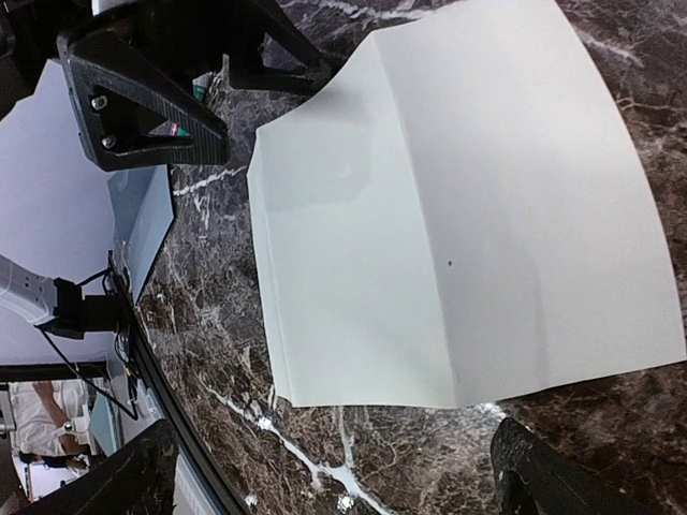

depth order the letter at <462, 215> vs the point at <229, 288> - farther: point at <229, 288>
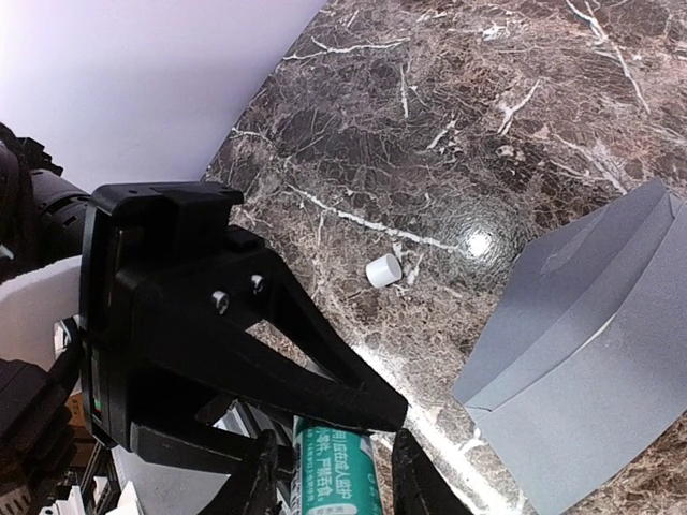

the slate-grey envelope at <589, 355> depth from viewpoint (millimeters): 196
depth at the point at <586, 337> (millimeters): 202
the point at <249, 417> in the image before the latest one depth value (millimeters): 228
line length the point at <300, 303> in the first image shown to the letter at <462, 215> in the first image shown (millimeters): 96
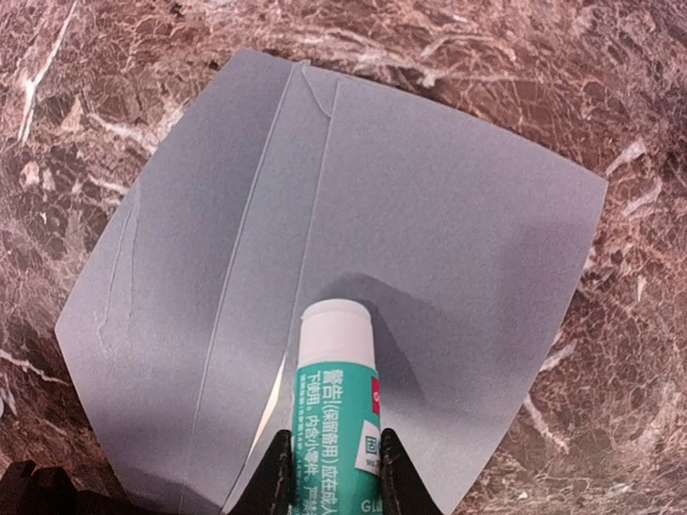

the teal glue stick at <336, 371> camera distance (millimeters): 88
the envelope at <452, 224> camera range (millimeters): 107
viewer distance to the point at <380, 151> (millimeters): 107
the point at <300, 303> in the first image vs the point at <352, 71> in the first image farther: point at <300, 303> in the first image
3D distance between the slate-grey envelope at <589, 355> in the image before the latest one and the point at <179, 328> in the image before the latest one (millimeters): 239
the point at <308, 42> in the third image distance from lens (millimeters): 105
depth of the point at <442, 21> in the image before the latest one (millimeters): 373
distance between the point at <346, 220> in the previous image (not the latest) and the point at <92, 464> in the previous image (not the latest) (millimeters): 807
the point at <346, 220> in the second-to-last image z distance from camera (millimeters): 378
